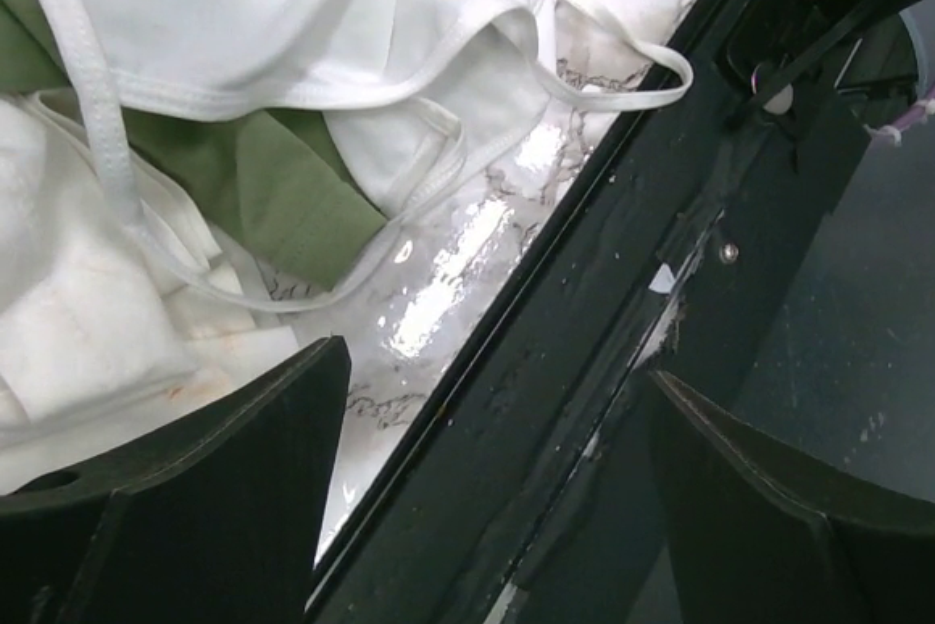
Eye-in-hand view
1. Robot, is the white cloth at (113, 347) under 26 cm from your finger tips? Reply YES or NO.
YES.
